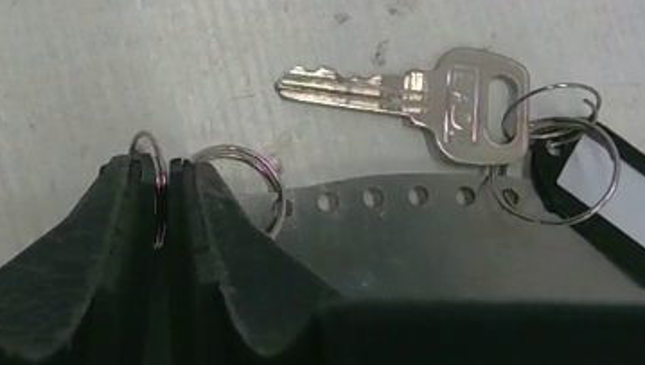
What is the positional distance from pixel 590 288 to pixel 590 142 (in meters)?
0.030

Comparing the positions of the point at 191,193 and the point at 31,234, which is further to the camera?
the point at 31,234

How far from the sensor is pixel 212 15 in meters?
0.161

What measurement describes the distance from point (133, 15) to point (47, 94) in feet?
0.080

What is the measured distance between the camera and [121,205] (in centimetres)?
11.6

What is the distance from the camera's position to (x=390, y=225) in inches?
6.66

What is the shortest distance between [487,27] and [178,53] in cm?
6.7

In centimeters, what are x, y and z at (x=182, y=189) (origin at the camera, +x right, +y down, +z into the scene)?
(-2.5, 0.1, 13.6)

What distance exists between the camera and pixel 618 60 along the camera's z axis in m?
0.182

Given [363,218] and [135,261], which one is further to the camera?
[363,218]

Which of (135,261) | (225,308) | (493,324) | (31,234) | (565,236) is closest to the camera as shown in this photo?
(493,324)

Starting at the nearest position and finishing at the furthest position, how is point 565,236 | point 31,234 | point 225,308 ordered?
1. point 225,308
2. point 31,234
3. point 565,236

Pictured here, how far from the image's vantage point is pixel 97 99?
0.156 metres

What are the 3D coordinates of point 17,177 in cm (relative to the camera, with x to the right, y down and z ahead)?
(-6.2, -0.1, 15.2)

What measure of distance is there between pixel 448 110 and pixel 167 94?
2.34 inches

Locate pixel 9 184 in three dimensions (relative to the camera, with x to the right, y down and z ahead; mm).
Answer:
(-63, 1, 152)

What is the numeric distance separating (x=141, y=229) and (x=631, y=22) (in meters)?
0.120

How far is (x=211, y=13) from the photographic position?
0.527 feet

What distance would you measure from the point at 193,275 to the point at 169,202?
56 millimetres

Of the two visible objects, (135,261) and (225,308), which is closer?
(225,308)

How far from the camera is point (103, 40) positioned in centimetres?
15.5

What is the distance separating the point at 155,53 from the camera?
158 mm

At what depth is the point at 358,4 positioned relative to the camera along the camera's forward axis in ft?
0.551
